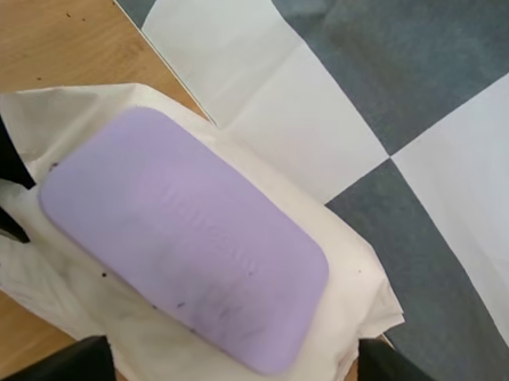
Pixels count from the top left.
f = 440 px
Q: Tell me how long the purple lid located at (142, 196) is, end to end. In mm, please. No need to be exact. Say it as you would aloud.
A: one hundred thirteen millimetres
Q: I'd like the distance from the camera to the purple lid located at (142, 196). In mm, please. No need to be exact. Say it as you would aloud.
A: one hundred sixty-two millimetres
